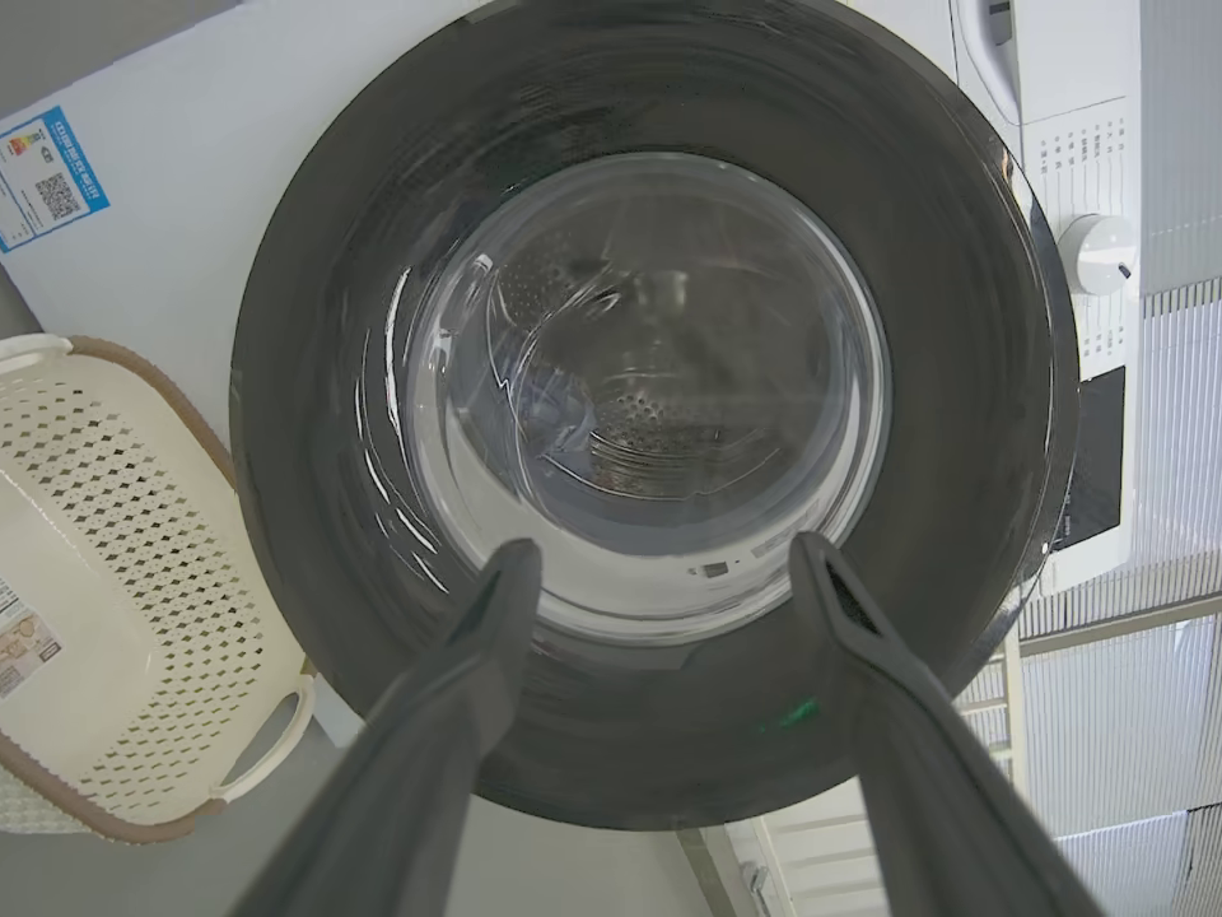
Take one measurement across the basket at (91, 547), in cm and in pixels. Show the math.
Physical size: about 27.6 cm
Edges: (91, 340), (91, 831)
Size in the image = 831 - 340 = 491 px
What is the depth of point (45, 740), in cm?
38.5
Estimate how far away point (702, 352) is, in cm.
45.4
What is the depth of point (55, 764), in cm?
38.4
